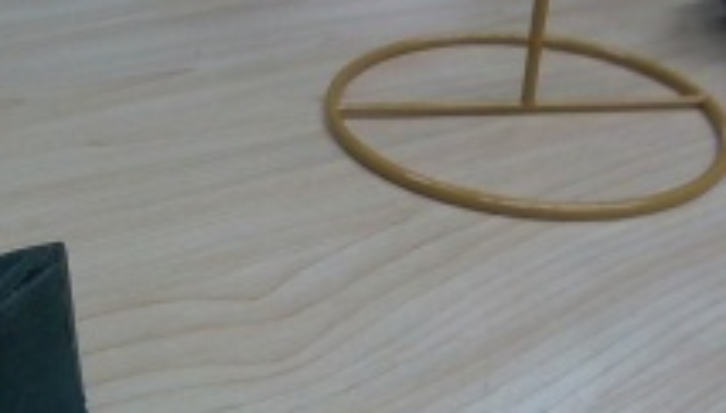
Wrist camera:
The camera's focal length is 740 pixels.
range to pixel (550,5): 419mm
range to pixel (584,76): 334mm
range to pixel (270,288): 202mm
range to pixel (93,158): 262mm
